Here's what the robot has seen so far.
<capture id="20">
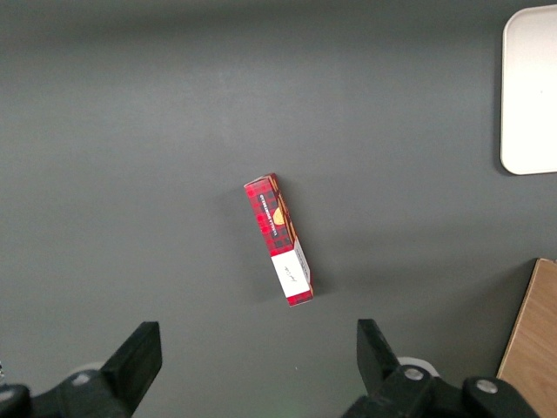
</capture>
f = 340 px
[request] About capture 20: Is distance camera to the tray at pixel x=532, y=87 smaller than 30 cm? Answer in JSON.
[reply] {"answer": false}
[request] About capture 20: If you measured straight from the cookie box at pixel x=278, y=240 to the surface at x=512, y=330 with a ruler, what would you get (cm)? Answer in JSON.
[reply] {"answer_cm": 49.2}
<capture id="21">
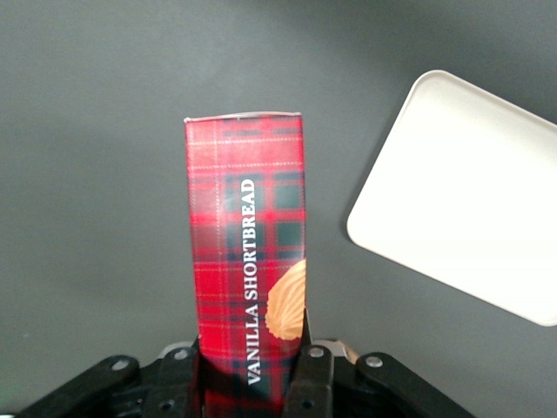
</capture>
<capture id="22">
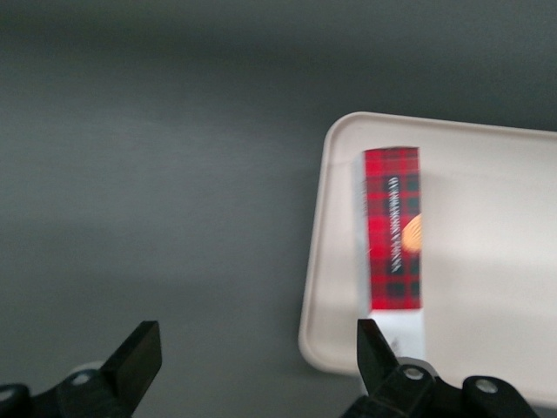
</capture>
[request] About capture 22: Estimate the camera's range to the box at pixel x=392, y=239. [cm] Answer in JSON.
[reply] {"answer_cm": 24.3}
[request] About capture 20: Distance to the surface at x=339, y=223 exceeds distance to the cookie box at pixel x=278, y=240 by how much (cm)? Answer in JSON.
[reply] {"answer_cm": 8.9}
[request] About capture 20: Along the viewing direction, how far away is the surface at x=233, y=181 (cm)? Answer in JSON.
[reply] {"answer_cm": 62.9}
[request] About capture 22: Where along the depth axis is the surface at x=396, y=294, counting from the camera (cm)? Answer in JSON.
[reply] {"answer_cm": 24.6}
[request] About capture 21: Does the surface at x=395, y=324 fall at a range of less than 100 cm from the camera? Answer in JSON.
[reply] {"answer": true}
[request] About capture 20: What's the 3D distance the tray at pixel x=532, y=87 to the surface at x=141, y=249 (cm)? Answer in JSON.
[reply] {"answer_cm": 76.0}
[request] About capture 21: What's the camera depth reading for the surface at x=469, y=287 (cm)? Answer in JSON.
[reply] {"answer_cm": 52.1}
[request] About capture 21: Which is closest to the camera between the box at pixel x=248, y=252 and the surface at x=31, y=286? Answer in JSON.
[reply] {"answer": "box at pixel x=248, y=252"}
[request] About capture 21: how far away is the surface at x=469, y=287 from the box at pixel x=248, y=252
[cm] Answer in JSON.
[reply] {"answer_cm": 51.4}
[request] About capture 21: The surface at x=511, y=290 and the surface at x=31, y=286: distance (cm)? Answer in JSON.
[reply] {"answer_cm": 75.3}
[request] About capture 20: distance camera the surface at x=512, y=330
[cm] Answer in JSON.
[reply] {"answer_cm": 64.0}
